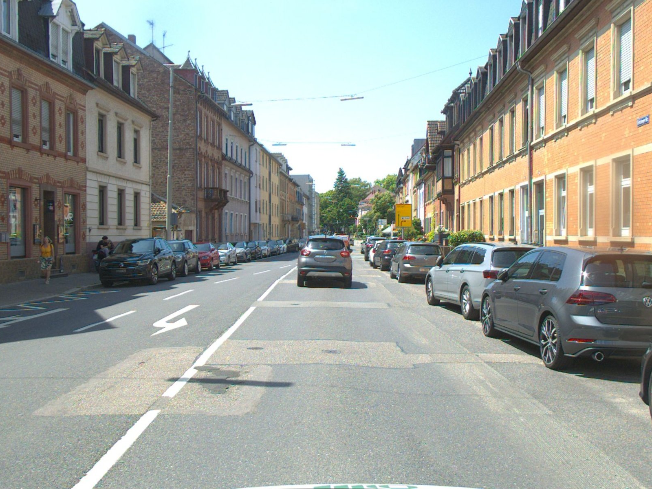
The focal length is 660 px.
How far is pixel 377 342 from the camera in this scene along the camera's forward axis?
9.62m

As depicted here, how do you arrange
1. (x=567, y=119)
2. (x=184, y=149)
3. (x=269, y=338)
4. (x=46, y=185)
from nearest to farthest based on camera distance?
(x=269, y=338) < (x=567, y=119) < (x=46, y=185) < (x=184, y=149)

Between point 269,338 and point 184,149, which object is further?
point 184,149

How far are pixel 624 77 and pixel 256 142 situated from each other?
58015 millimetres

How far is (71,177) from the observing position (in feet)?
90.2

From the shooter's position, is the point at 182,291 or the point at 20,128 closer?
the point at 182,291

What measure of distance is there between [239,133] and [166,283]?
143 feet

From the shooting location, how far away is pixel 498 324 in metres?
10.4

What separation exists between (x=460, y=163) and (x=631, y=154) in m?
28.2

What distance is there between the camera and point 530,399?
631cm

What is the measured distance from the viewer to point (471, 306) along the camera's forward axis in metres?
12.7

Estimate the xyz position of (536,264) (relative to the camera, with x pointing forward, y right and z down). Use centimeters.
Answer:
(893, 287, 26)

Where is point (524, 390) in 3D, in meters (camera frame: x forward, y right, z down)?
(6.65, 2.01, 1.41)

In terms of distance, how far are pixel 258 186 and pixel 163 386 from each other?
6768 centimetres

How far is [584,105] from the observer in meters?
19.0

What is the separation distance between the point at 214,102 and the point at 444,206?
20.0 m

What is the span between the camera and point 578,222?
63.6ft

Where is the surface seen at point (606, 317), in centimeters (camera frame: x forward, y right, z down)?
(742, 318, 79)

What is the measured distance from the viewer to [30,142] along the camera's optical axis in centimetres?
2399

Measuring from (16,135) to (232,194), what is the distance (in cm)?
3837

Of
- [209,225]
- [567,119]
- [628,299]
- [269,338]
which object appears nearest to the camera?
[628,299]

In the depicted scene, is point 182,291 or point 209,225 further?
point 209,225

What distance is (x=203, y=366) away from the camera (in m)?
7.73
